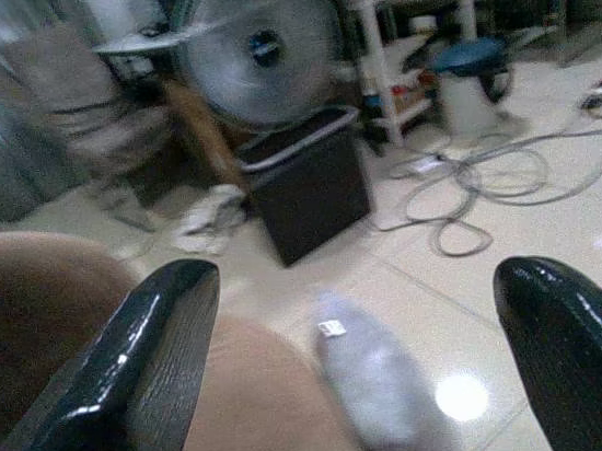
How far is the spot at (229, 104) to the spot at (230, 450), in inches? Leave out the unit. 38.0
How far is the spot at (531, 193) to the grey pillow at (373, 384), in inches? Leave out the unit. 39.8
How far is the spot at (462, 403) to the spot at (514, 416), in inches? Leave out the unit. 3.8
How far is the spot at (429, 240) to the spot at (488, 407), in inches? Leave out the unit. 21.5
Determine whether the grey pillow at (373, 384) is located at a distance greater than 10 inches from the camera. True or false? true
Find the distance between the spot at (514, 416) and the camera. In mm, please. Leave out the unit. 814
